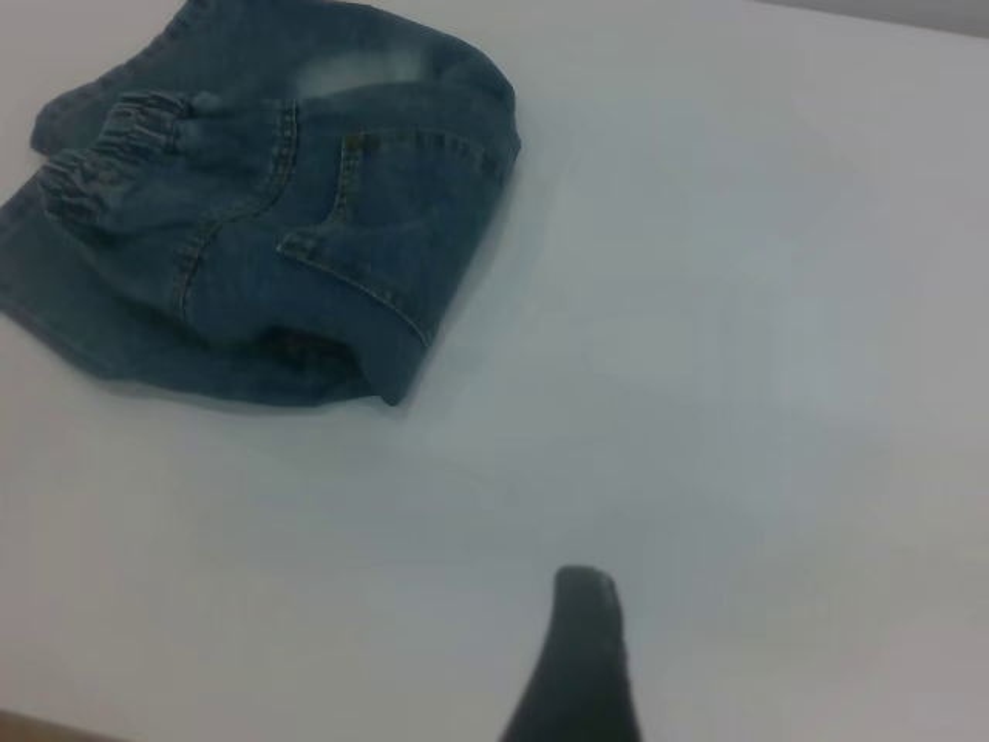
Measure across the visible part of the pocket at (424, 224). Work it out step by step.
Actual size ≈ 8.9 cm
Endpoints: (338, 174), (472, 252)
Apparent size = √((472 - 338)² + (252 - 174)²) = 155 px
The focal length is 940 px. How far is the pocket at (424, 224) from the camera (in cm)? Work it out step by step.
Depth = focal length × actual size / apparent size = 940 × 8.9 / 155 = 54.0 cm
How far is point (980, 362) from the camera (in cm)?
49.9
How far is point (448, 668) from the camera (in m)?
0.411
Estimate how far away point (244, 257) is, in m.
0.504
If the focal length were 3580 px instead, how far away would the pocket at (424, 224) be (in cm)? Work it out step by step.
Depth = focal length × actual size / apparent size = 3580 × 8.9 / 155 = 205.6 cm
